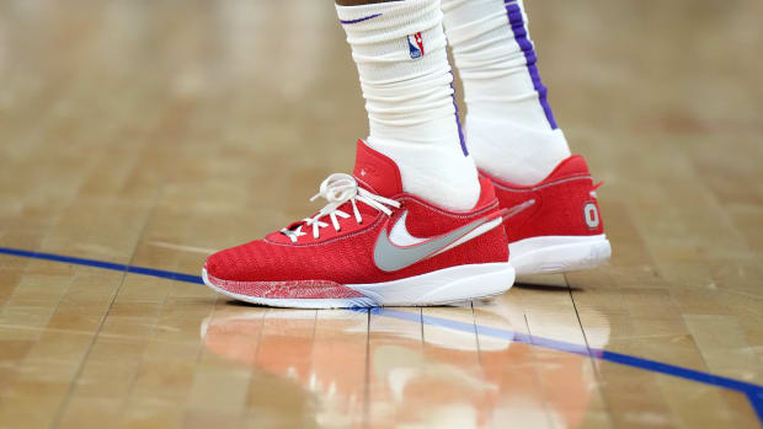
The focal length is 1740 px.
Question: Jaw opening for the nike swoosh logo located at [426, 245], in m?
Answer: about 0.051 m

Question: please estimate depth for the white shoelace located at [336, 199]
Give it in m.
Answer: about 1.775 m

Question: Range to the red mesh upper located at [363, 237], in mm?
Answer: about 1754 mm

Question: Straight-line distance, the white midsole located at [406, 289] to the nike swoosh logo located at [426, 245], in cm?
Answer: about 4.9 cm

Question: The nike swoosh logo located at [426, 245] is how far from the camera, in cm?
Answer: about 175.5 cm

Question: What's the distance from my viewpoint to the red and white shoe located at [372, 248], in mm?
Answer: about 1753 mm

